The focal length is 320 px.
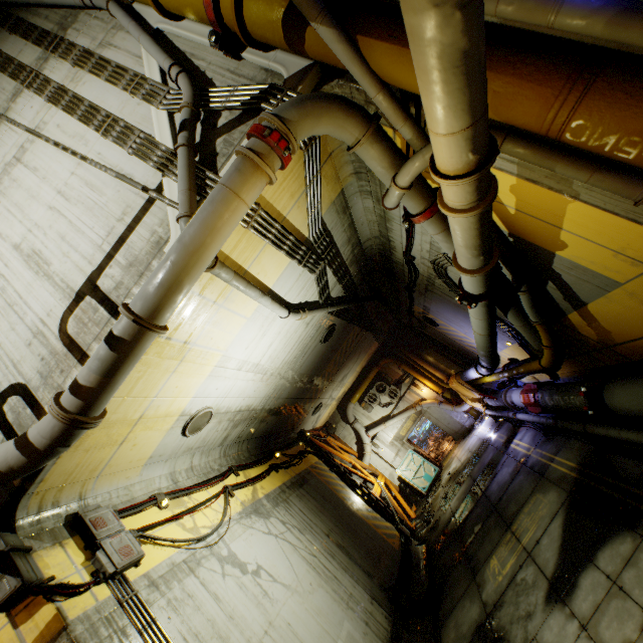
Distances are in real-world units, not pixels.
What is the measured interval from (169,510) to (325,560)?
4458mm

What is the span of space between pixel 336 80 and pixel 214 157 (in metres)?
2.20

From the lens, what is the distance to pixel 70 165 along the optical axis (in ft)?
19.7

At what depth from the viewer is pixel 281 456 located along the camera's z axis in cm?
1270

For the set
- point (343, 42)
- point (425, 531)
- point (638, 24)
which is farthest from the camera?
point (425, 531)

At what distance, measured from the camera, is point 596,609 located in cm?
445

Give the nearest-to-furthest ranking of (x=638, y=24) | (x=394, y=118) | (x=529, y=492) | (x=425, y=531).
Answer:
(x=638, y=24), (x=394, y=118), (x=529, y=492), (x=425, y=531)

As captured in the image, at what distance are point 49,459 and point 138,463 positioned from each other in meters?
2.76

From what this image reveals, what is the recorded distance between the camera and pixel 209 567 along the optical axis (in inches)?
242

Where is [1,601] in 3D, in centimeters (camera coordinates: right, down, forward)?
(-389, 340, 390)

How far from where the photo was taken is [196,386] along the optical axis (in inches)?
266

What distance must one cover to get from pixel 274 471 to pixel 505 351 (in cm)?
919

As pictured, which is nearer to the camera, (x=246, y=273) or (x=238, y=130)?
(x=238, y=130)

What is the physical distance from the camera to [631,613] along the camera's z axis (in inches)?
157

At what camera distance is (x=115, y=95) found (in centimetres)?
612

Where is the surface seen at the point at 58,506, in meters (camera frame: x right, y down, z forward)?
(-4.27, 3.01, 5.23)

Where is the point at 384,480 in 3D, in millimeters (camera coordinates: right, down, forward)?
(3674, 9318, 18812)

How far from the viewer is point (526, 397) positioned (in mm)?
10148

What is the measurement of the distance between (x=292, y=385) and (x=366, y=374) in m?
10.1

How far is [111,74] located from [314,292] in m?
6.09

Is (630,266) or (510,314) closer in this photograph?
(630,266)

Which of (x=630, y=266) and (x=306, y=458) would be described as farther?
(x=306, y=458)

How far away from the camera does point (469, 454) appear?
50.4 feet
